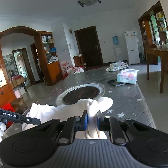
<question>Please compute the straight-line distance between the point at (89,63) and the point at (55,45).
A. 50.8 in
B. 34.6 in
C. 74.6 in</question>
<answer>C</answer>
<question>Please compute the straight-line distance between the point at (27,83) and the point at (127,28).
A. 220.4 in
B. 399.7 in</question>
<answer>A</answer>
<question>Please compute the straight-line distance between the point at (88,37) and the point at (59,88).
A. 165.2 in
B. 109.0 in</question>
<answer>A</answer>
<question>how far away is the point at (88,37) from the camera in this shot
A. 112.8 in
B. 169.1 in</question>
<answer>B</answer>
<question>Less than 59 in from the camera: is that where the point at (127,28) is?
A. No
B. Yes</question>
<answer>A</answer>
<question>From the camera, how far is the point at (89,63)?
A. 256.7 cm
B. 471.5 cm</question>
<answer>B</answer>
